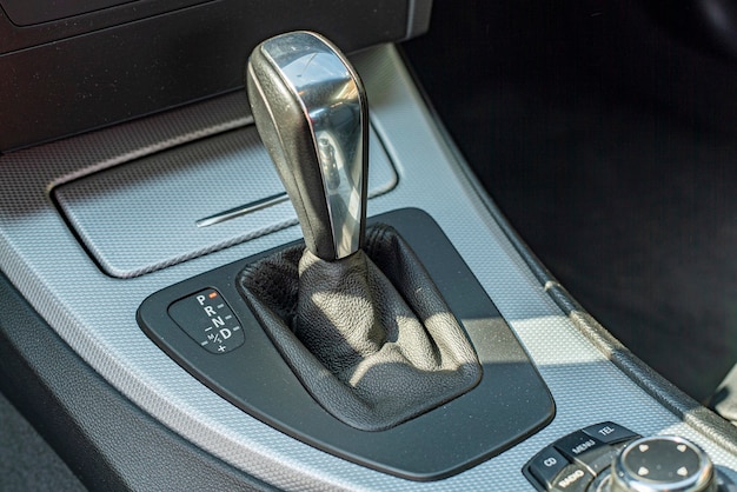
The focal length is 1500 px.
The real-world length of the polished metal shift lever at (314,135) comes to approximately 10 cm.
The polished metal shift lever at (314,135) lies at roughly 68 cm from the camera.
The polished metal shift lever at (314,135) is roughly 5 cm across.
